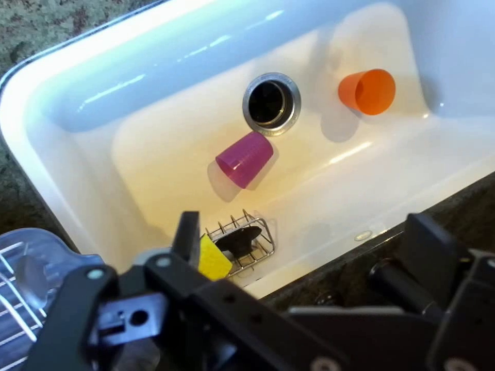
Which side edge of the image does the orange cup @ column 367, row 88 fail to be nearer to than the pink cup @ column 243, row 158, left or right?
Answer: left
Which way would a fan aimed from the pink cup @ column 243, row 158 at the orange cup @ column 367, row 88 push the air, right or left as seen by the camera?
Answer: right
